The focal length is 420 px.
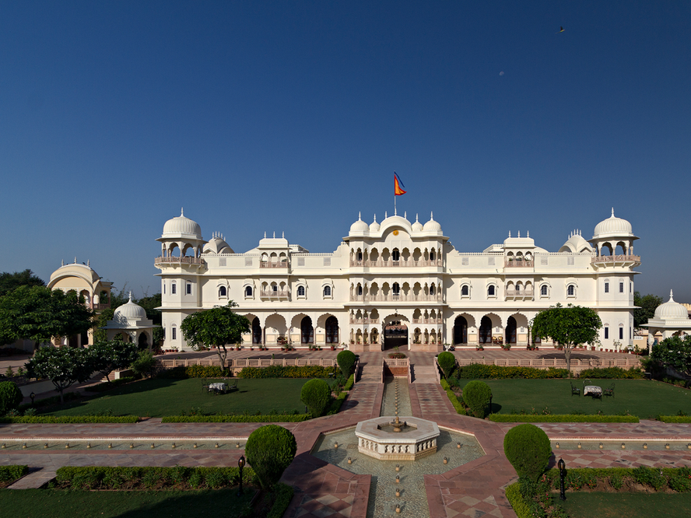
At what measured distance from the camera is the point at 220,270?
126 feet

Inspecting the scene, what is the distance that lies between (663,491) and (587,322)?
1650cm

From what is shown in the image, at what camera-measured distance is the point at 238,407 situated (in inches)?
744

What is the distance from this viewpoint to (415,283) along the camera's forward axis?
35.4m

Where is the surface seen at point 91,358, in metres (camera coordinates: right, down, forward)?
(-11.97, 4.80, 21.73)

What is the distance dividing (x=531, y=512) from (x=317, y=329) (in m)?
29.5

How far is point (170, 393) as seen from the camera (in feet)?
73.7

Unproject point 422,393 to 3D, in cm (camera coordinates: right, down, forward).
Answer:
(397, 687, 2125)

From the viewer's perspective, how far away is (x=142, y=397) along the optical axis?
2162cm

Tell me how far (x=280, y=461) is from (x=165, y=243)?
31935mm

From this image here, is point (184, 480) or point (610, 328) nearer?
point (184, 480)

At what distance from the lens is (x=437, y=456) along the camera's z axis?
12656 millimetres

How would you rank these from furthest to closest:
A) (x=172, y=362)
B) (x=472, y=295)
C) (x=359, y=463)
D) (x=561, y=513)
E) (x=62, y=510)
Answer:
(x=472, y=295) > (x=172, y=362) > (x=359, y=463) > (x=62, y=510) > (x=561, y=513)

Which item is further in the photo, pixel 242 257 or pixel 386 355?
pixel 242 257

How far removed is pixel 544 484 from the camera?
9581 mm

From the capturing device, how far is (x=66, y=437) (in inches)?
624

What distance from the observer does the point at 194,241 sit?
38198mm

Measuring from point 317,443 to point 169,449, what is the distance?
183 inches

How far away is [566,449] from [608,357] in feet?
62.7

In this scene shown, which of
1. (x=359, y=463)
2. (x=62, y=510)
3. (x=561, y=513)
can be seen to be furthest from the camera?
(x=359, y=463)

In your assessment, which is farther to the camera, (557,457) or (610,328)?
(610,328)

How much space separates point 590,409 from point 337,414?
10562 millimetres

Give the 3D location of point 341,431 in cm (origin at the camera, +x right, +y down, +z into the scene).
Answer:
(-6, 629, 1551)
